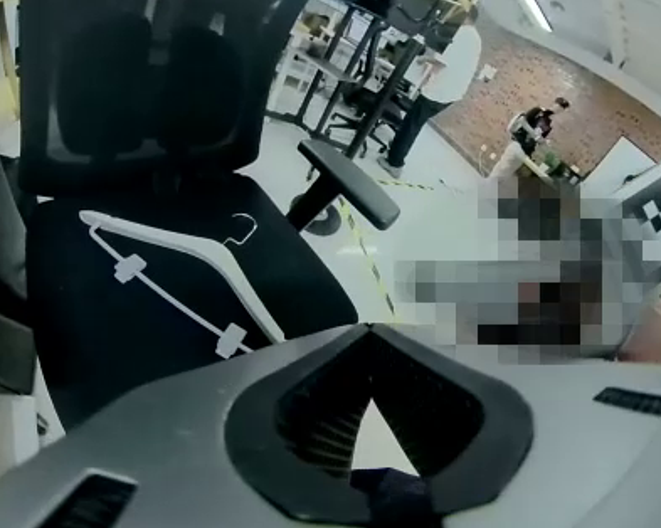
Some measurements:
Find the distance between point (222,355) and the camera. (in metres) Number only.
0.36

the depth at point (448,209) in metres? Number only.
2.08

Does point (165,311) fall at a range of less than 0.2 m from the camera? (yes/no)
no

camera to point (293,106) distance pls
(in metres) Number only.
2.00

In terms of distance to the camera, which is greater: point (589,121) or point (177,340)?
point (589,121)

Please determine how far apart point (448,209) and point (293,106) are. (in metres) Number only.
1.70

